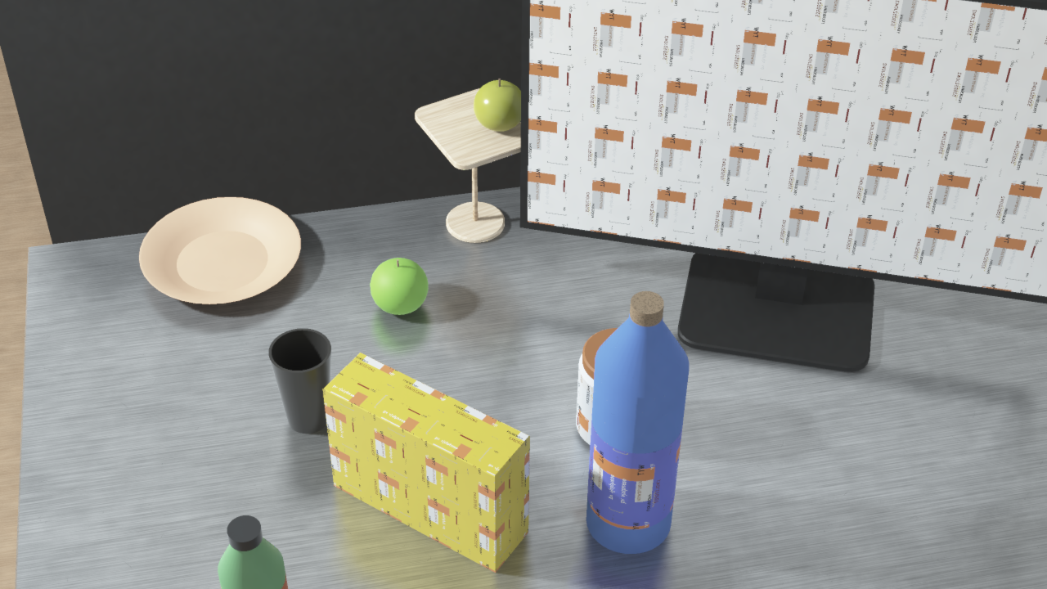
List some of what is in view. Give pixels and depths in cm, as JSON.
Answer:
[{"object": "box", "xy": [429, 460], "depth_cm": 152.5}, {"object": "cup", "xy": [302, 376], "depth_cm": 163.8}]

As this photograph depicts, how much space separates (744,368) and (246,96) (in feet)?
2.57

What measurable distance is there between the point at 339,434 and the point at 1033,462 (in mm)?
740

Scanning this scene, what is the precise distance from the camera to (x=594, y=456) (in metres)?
1.54

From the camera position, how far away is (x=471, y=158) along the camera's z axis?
1815mm

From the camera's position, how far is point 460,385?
176.6cm

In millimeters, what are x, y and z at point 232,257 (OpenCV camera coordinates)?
(-353, -45, 1912)

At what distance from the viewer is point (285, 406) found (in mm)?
1689

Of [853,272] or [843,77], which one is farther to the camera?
[853,272]

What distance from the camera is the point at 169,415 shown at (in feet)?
5.68

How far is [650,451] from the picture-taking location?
58.76 inches

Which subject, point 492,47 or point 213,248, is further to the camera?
point 492,47

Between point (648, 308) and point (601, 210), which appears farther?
point (601, 210)

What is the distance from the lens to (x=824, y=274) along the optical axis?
6.200 ft

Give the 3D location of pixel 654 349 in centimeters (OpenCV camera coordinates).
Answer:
(11.9, 5.0, 142.8)

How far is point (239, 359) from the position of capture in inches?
70.59

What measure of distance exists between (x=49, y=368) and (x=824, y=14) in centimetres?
93.4

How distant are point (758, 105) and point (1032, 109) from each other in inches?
10.84
